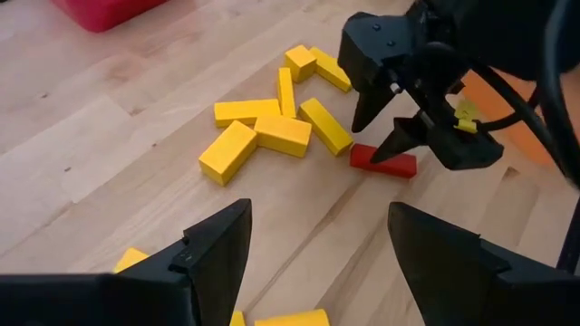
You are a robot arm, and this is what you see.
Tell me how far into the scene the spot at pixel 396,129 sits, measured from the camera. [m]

0.252 metres.

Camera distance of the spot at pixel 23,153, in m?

0.295 metres.

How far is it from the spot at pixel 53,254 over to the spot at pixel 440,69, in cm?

35.6 centimetres.

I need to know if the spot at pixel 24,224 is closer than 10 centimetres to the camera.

No.

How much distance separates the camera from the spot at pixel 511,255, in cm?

6.5 centimetres.

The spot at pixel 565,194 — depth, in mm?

373 millimetres.

